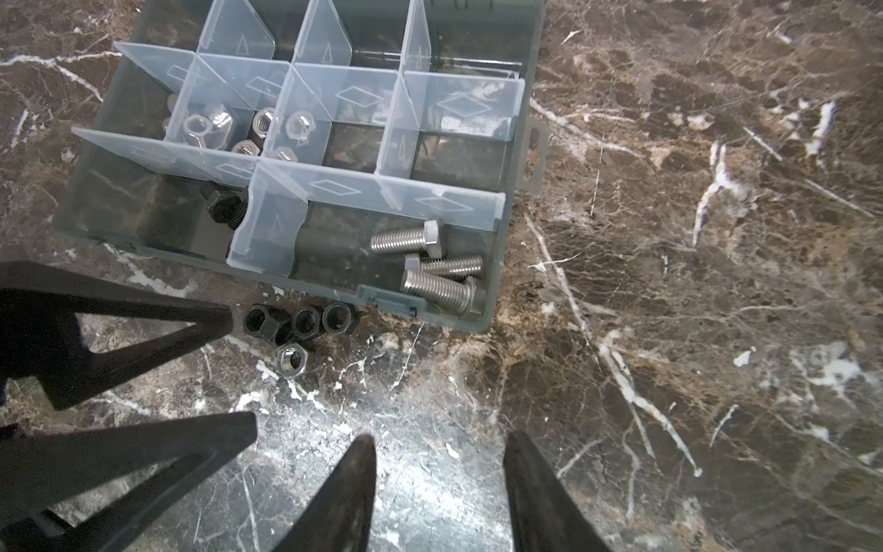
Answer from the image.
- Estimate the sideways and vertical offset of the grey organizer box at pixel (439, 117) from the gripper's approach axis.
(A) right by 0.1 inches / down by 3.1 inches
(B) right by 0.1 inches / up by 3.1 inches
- B
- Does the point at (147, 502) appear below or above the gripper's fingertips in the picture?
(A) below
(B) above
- A
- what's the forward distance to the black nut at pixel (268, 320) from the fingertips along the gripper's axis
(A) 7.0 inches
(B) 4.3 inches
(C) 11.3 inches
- B
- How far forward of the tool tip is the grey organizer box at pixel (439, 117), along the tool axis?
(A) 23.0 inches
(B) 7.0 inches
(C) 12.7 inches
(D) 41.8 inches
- B
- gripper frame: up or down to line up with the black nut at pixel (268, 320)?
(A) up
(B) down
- B
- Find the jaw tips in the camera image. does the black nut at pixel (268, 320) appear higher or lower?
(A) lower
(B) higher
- B
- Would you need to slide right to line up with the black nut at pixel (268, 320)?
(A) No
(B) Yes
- A
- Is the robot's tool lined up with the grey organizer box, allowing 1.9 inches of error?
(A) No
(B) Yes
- A
